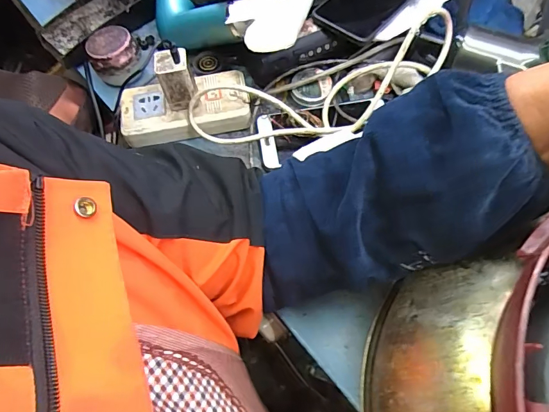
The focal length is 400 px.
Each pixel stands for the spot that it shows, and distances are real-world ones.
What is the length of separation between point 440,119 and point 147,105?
0.341 meters

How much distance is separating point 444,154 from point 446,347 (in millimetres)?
120

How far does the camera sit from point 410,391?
0.259 m

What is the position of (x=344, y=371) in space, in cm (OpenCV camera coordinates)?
(6.3, 14.8, 36.3)

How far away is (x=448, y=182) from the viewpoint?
0.223 metres

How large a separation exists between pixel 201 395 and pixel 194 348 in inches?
1.10

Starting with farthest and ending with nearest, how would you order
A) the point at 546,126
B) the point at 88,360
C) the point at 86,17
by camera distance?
1. the point at 86,17
2. the point at 546,126
3. the point at 88,360

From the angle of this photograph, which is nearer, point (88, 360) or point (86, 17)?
point (88, 360)

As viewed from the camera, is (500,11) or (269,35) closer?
(269,35)

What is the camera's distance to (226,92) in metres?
0.456

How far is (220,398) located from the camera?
0.243m

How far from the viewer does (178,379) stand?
0.733 ft

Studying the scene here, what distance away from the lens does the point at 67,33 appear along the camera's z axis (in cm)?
55.1

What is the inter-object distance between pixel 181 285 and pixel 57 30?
47.2 cm

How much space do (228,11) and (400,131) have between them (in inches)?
11.21

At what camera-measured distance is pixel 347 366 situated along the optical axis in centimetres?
36.5

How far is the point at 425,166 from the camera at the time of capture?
0.231m

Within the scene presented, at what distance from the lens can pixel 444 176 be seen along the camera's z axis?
0.222 meters

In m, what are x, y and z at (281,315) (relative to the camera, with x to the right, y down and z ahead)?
(0.006, 0.105, 0.387)

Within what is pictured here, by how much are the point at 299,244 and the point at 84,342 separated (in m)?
0.160

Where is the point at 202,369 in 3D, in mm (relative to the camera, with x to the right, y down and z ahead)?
(-44, 100, 246)

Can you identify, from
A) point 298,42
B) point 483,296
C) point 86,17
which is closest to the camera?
point 483,296

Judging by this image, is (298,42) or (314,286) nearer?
(314,286)
